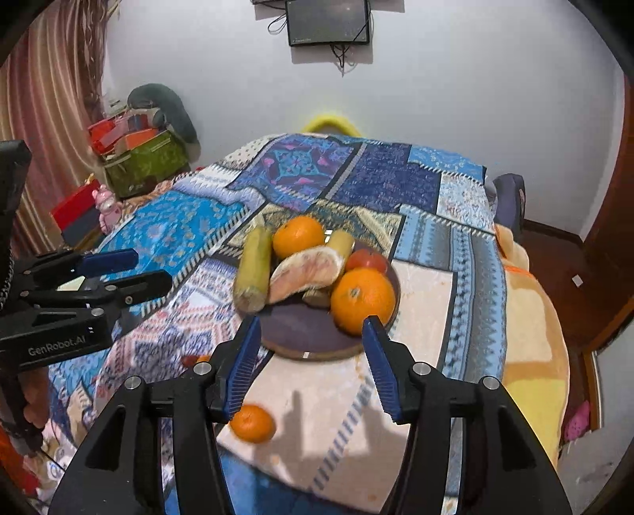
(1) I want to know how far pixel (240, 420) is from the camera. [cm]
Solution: 16.2
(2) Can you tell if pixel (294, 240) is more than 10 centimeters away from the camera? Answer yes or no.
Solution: Yes.
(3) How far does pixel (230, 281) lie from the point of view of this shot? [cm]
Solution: 30.3
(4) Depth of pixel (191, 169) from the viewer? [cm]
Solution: 155.7
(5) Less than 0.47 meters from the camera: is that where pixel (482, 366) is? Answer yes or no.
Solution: Yes.
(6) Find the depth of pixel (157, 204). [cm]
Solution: 42.2
